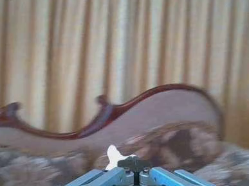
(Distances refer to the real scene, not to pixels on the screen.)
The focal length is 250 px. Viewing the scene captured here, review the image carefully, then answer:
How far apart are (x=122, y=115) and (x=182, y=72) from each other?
2.751 feet

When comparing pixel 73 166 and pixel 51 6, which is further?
pixel 51 6

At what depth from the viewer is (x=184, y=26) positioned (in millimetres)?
2189

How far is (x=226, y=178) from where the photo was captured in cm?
104.8

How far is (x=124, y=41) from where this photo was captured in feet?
6.901

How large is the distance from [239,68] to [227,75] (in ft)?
0.461

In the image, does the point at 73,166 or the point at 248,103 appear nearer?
the point at 73,166

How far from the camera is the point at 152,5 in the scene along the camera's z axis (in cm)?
214.9

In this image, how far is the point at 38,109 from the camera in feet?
6.824

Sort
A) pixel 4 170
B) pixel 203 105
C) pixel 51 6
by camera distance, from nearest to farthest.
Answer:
pixel 4 170, pixel 203 105, pixel 51 6

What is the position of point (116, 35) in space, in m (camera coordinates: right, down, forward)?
(-0.069, -0.482, 2.118)

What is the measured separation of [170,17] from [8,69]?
1.445 metres

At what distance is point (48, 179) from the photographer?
1316 mm

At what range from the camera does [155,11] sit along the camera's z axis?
84.56 inches

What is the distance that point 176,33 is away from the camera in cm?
219.1

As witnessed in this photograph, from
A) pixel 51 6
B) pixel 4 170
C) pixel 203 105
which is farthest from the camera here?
pixel 51 6

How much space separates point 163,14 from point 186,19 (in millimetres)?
207

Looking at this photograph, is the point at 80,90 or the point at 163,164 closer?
the point at 163,164

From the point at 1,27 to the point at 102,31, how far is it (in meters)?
0.834

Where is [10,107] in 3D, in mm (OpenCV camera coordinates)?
(-728, 93, 1591)

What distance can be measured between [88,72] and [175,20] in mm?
872

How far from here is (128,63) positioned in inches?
84.06

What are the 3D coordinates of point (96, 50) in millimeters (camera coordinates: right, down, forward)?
(-230, -355, 2118)
